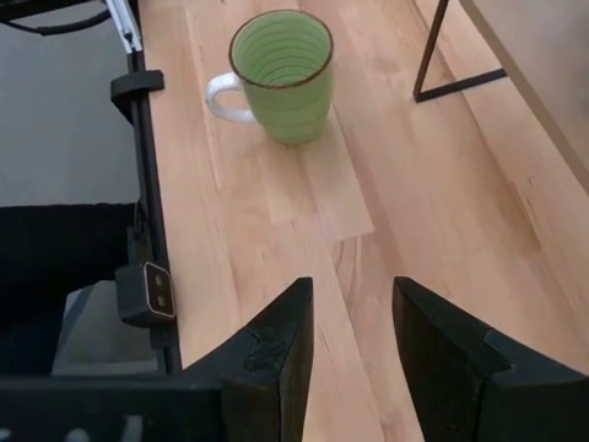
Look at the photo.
Tell me the distance from the viewpoint to the green mug located at column 282, row 68. Report lengths in inches.
Approximately 15.1 in.

closer to camera: pixel column 163, row 122 or pixel column 490, row 173?
Pixel column 490, row 173.

Give me the range from the camera to pixel column 207, row 279. Report lengths in inches.
Approximately 14.9 in.

pixel column 352, row 44 vs pixel column 322, row 264, which is further away
Pixel column 352, row 44.

I need the actual distance from the green mug located at column 282, row 68 to pixel column 163, row 122, not the on-screen one. Report lengths in inches.
Approximately 6.3 in.

pixel column 387, row 36 further than 33 in from cam
Answer yes or no.
No.

Quick one: depth of pixel column 584, row 260, in inches?
Approximately 13.3 in.

Measure how far pixel column 387, row 36 and pixel column 322, row 264 are from each other. Report lengths in inches.
Approximately 11.4 in.

